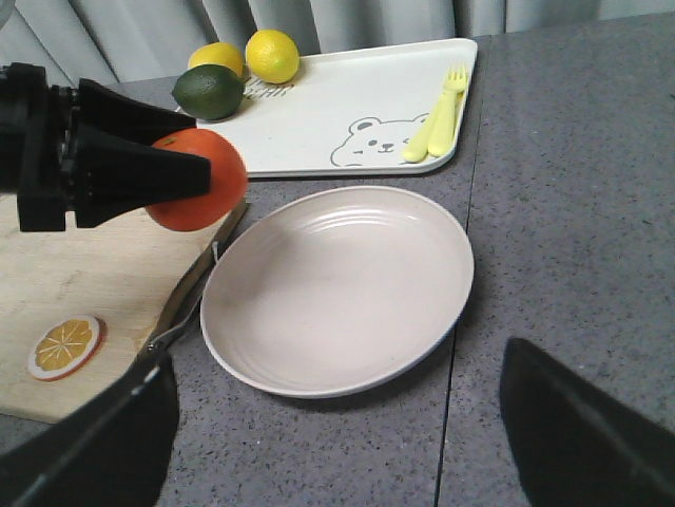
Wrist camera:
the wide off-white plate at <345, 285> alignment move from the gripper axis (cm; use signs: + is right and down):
(0.6, 9.6)
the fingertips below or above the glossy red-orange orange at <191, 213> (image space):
below
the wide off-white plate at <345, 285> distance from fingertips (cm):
27.1
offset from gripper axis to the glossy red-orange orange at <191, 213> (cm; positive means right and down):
(-8.9, 2.3)
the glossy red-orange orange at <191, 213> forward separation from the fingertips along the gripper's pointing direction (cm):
20.3
